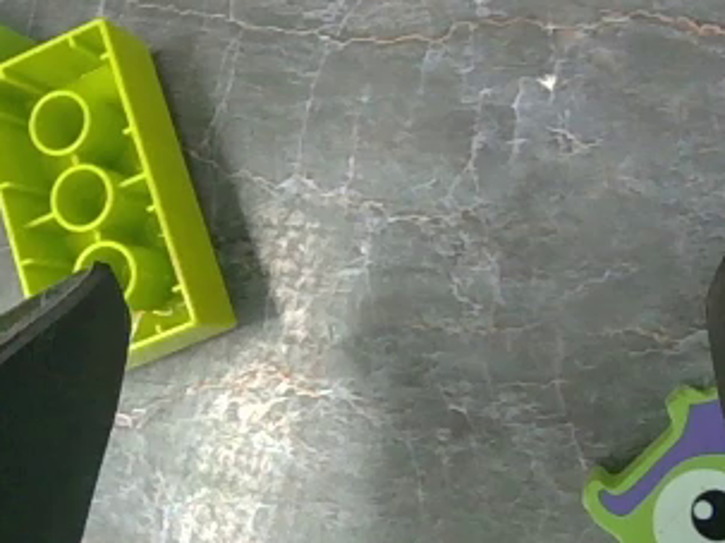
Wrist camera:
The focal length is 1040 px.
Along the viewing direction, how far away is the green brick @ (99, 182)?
8.1 inches
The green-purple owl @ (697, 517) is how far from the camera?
6.7 inches
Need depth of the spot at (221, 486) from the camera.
8.3 inches
